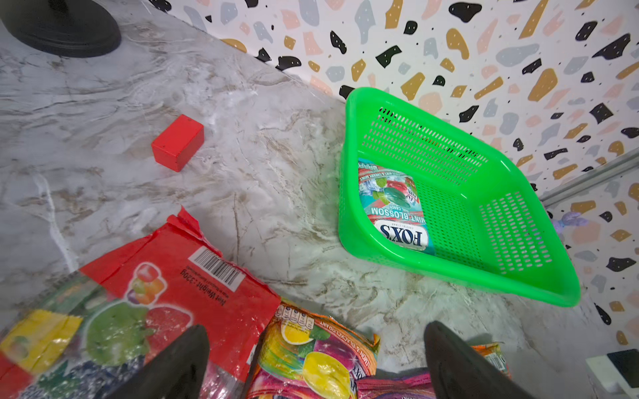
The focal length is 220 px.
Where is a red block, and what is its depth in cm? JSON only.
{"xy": [176, 144], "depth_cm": 24.9}
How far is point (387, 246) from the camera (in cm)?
20.9
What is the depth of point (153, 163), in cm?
25.8
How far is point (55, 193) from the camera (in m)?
0.21
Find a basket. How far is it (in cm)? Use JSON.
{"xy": [500, 251], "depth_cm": 38.8}
